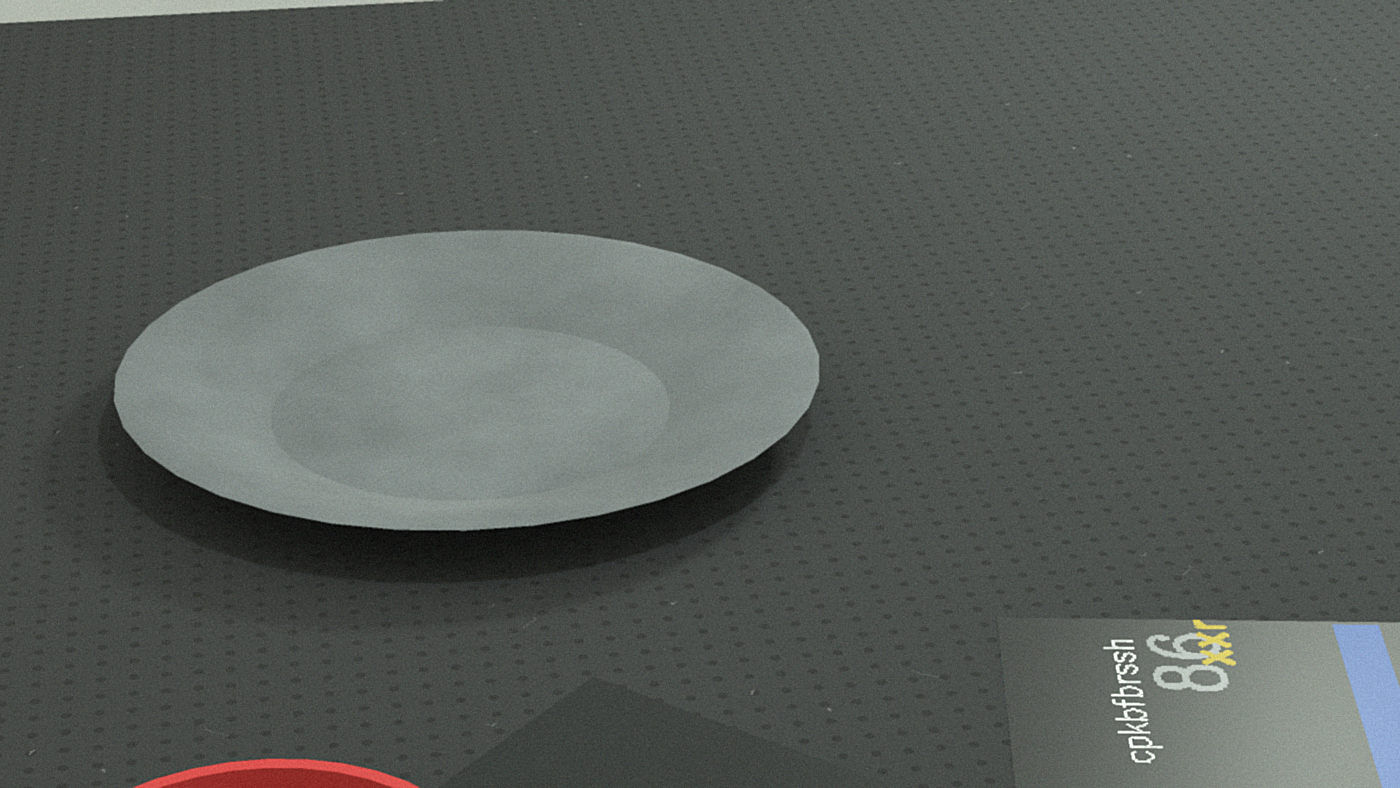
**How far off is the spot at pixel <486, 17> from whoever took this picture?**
Approximately 1290 mm.

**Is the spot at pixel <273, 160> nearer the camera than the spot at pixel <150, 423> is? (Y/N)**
N.

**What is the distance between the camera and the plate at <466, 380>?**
Approximately 959 mm.

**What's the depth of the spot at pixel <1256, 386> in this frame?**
Approximately 962 mm.

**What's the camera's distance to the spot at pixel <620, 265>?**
Approximately 1011 mm.

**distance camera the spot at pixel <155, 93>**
Approximately 1208 mm.

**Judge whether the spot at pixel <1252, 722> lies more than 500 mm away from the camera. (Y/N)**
Y.

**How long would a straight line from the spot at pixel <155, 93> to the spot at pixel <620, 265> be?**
Approximately 282 mm.

